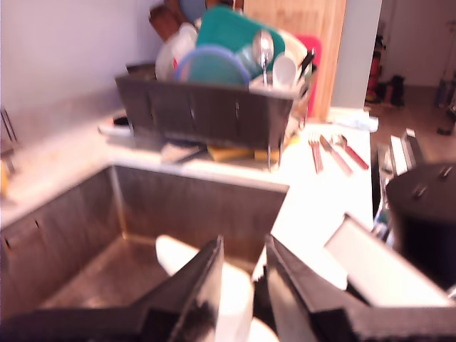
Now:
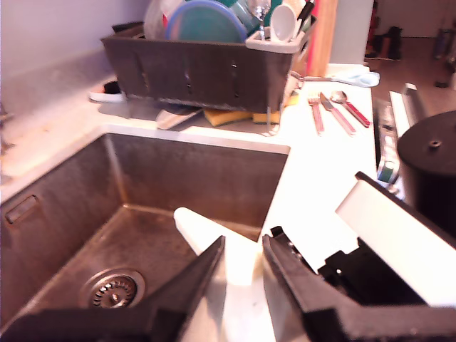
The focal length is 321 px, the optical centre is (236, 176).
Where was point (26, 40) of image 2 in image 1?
[44, 74]
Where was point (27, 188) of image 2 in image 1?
[30, 214]
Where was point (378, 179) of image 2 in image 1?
[376, 218]
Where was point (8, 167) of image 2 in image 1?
[13, 193]
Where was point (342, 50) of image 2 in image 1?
[343, 96]
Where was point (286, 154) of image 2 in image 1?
[284, 193]
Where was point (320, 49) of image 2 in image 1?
[322, 94]
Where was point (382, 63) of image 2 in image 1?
[385, 109]
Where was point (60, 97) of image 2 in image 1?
[71, 128]
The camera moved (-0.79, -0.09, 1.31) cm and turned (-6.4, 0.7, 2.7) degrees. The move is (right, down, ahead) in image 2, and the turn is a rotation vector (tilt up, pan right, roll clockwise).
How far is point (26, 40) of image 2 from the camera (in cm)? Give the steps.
In image 1: (44, 74)
Lens distortion: small
Corrected for the turn = (44, 74) rotated by (6.4, -0.7, -2.7) degrees = (25, 42)
Shift in y = 42 - 40 = 2 px, too small to triangulate
Depth ≈ 60.7 cm
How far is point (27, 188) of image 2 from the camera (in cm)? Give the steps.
In image 1: (30, 214)
Lens distortion: small
Corrected for the turn = (30, 214) rotated by (6.4, -0.7, -2.7) degrees = (27, 188)
Shift in x = 27 - 27 = 0 px, too small to triangulate
Depth ≈ 52.4 cm
